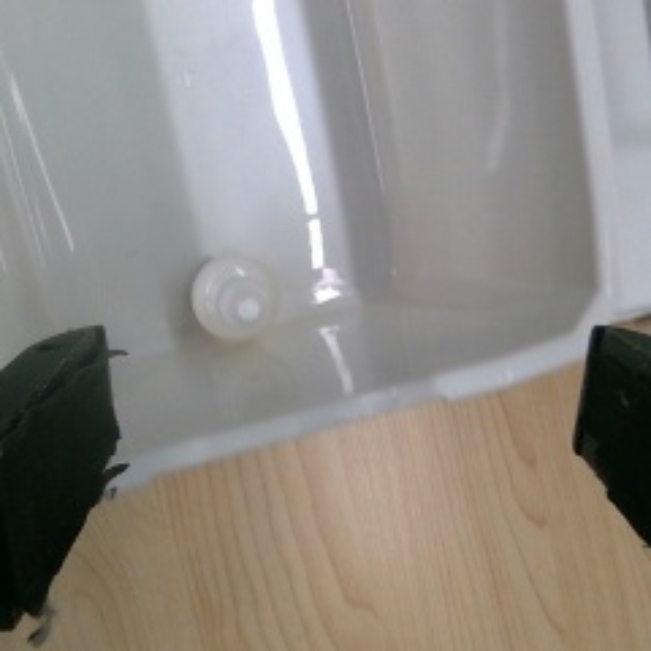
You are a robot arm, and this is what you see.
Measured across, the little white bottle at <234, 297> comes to 1.4 inches.
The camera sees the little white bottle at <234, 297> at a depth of 9.7 inches.
